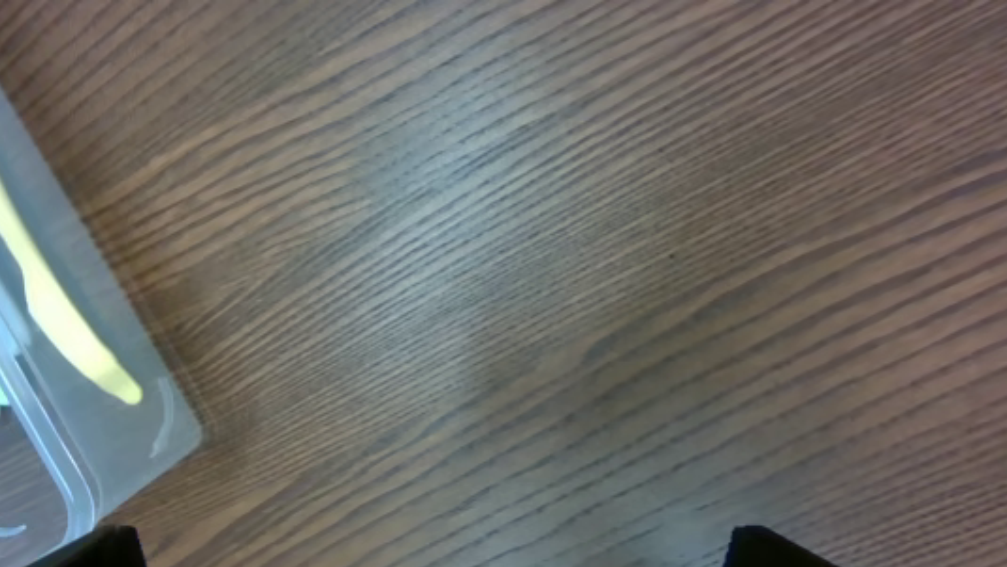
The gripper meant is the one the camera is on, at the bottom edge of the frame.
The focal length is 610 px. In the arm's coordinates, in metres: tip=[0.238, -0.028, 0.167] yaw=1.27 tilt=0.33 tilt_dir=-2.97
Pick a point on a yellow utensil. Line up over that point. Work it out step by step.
Yellow utensil: pixel (59, 319)
Going straight down, the gripper lands at: (487, 361)
Offset right in the image ≈ -0.202 m
Offset up in the image ≈ 0.015 m
Image right, in the arm's axes = (cos(yaw), sin(yaw)) = (cos(1.27), sin(1.27)) = (0.296, 0.955)
Image up, in the arm's axes = (-sin(yaw), cos(yaw)) = (-0.955, 0.296)
Move = offset right × image right + offset up × image up = -0.202 × (0.296, 0.955) + 0.015 × (-0.955, 0.296) = (-0.074, -0.188) m
Goal = tip + move = (0.238, -0.028) + (-0.074, -0.188) = (0.164, -0.216) m
Length of the move = √((-0.074)² + (-0.188)²) = 0.202 m
Lined up to begin with (within 0.02 m)? 0.202 ≥ 0.02, so no
